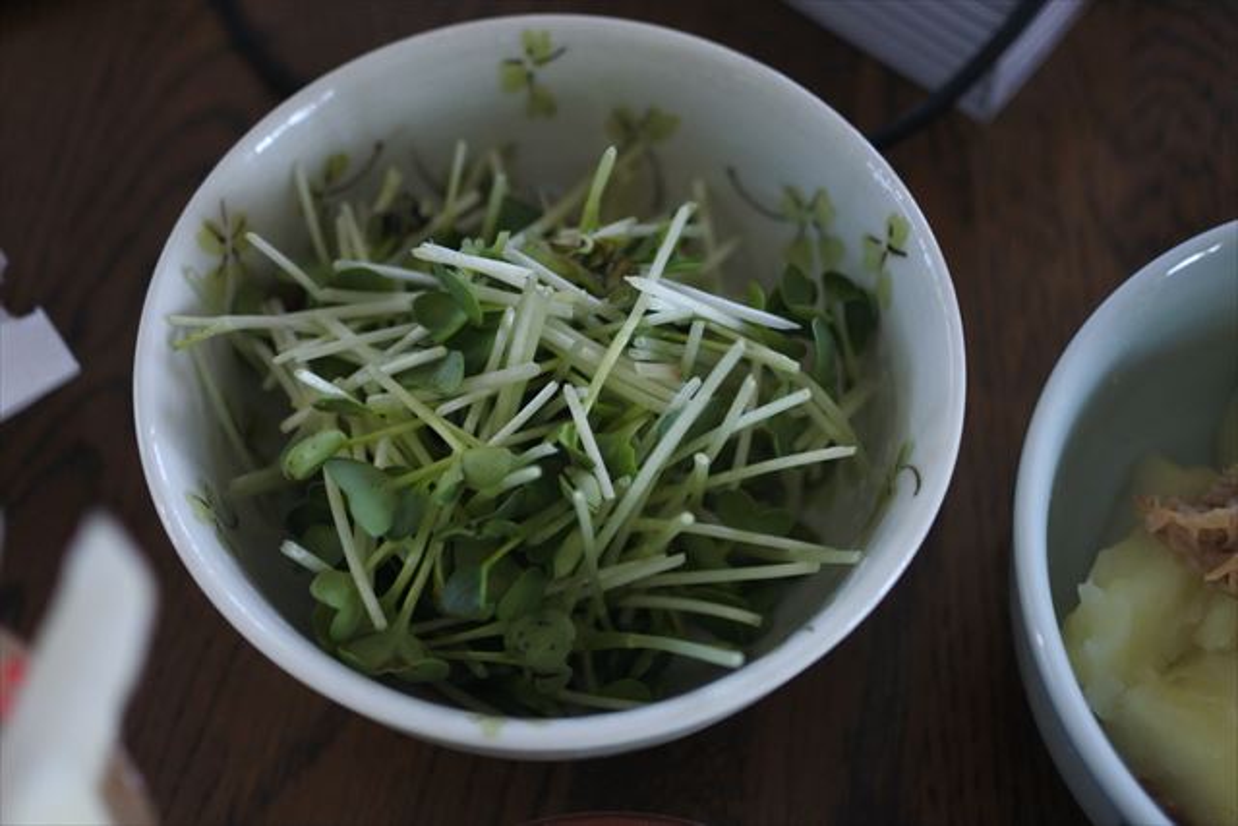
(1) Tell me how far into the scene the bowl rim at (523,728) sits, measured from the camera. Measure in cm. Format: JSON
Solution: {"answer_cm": 30.6}
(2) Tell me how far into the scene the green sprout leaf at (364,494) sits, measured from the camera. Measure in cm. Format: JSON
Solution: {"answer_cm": 32.5}
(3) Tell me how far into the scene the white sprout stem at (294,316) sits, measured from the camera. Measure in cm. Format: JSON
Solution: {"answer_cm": 35.1}
